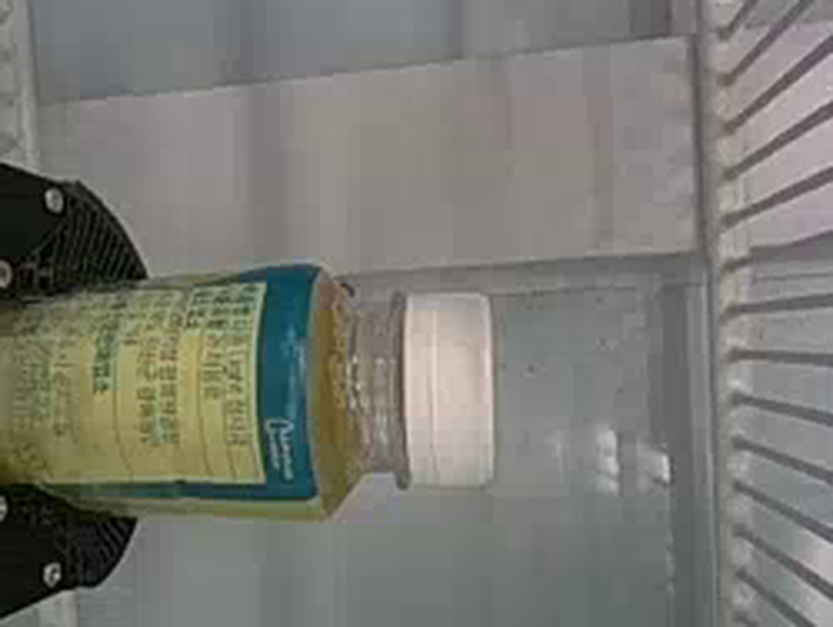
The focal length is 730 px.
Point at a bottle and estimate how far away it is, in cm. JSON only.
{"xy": [211, 395], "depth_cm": 13.6}
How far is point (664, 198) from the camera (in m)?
0.283
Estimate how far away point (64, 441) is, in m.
0.142
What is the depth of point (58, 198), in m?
0.155
